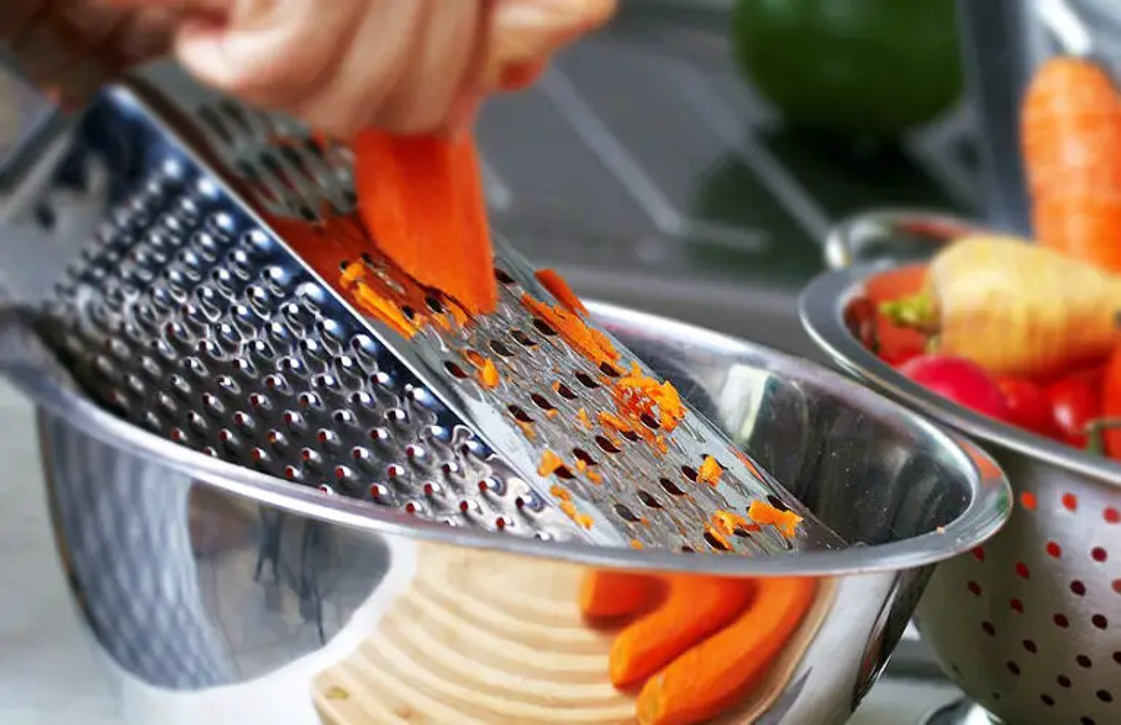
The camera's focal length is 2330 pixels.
Taking depth into account, the orange carrot at pixel 428,212 and the bowl rim at pixel 383,520 are 5.8 in apart.
Of the bowl rim at pixel 383,520 and the orange carrot at pixel 428,212, the shallower in depth is the bowl rim.
From where the picture was taken, the surface at 396,611 is about 22.0 in away.
From the viewpoint of this photo, the surface at 247,129 is 29.3 in away.
Measured in 3D, the distance from the surface at 247,129 to the surface at 396,611 is 9.3 in.
The camera sees the surface at 187,546 at a depth of 23.1 in.
